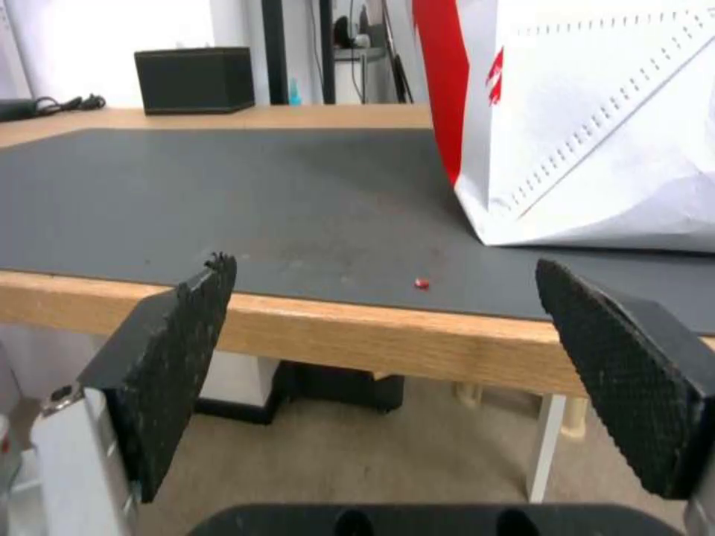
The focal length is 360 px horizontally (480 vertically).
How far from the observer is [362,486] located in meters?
1.006

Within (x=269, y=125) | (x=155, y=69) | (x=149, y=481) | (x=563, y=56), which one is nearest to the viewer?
(x=149, y=481)

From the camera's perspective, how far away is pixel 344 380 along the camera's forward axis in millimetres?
1224

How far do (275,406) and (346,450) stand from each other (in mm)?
277

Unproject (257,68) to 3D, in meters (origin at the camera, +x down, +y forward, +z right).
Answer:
(-0.426, 1.051, -0.295)

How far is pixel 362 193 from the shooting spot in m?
0.347

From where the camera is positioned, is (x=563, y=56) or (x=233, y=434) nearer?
(x=563, y=56)

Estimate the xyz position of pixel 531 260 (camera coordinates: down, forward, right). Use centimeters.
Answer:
(-0.3, 24.0, 11.4)

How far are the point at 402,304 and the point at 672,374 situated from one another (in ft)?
0.468

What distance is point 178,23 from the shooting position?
2.751 feet

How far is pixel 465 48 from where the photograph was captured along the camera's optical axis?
0.246m

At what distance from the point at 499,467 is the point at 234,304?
1023 millimetres

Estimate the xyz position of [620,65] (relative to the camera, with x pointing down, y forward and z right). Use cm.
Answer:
(-8.6, 20.9, 15.1)

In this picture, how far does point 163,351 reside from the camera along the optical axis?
0.278 ft

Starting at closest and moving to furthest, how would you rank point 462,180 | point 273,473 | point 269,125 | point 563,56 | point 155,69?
point 563,56 < point 462,180 < point 269,125 < point 155,69 < point 273,473

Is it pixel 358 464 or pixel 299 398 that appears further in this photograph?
pixel 299 398

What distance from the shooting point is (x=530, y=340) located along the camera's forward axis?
0.190 metres

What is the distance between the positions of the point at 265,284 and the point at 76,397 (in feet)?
0.532

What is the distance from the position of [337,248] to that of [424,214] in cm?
8.4

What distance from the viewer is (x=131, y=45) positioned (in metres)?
0.872

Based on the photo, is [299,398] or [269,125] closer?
[269,125]

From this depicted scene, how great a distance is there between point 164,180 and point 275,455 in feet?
2.781

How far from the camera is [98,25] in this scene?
87.2cm
